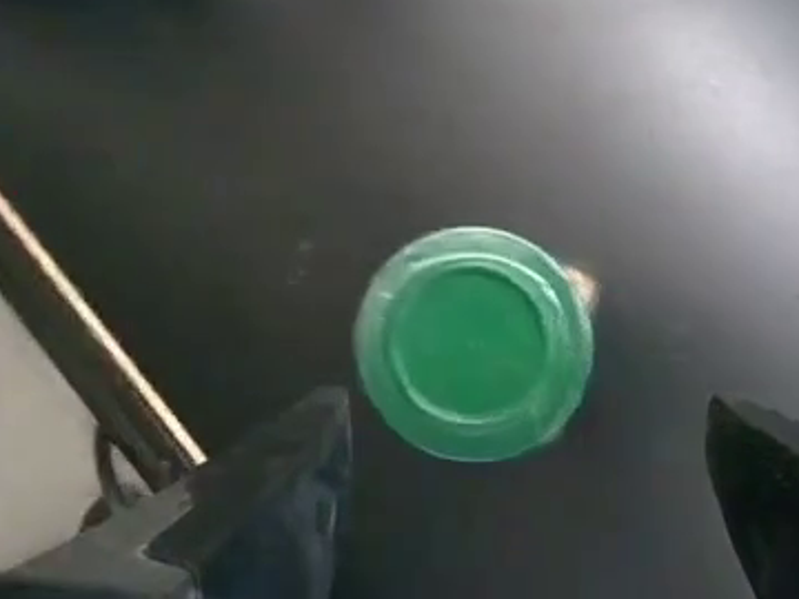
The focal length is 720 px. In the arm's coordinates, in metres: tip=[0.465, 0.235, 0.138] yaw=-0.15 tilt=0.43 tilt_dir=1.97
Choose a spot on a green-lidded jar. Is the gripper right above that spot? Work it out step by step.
Green-lidded jar: at (469, 391)
Going straight down, the gripper lands at: (551, 397)
Error right in the image ≈ -0.015 m
Error up in the image ≈ 0.001 m
Image right, in the arm's axes = (cos(yaw), sin(yaw)) = (cos(-0.15), sin(-0.15)) = (0.989, -0.149)
Image up, in the arm's axes = (-sin(yaw), cos(yaw)) = (0.149, 0.989)
Move = error right × image right + error up × image up = -0.015 × (0.989, -0.149) + 0.001 × (0.149, 0.989) = (-0.015, 0.003) m
Goal = tip + move = (0.465, 0.235) + (-0.015, 0.003) = (0.450, 0.238) m
Length of the move = √((-0.015)² + 0.003²) = 0.015 m
Lined up (within 0.02 m)? 0.015 < 0.02, so yes
